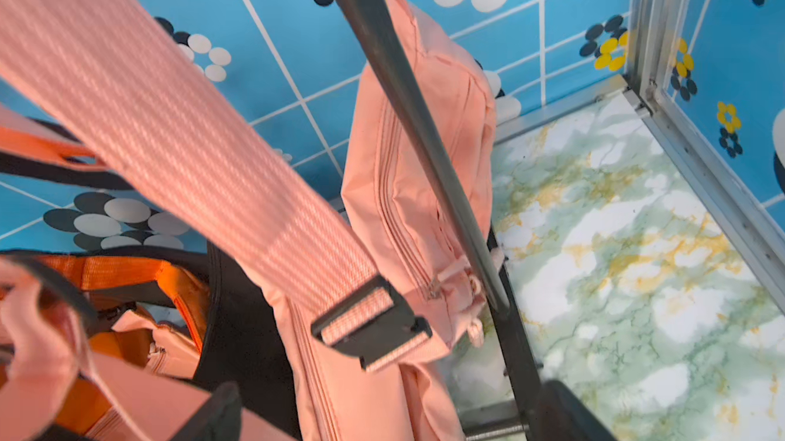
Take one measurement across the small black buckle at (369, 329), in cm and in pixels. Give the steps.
Physical size: about 4.4 cm
Edges: (340, 351), (407, 302)
Apparent size = sqrt((407 - 340)^2 + (351 - 302)^2) = 83 px
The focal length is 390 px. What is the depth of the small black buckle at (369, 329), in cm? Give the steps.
Depth = focal length * physical size / apparent size = 390 * 4.4 / 83 = 20.7 cm
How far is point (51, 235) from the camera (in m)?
0.562
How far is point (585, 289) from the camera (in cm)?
38.7
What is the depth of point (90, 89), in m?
0.100
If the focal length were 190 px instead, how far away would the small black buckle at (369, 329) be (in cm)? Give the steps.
Depth = focal length * physical size / apparent size = 190 * 4.4 / 83 = 10.1 cm
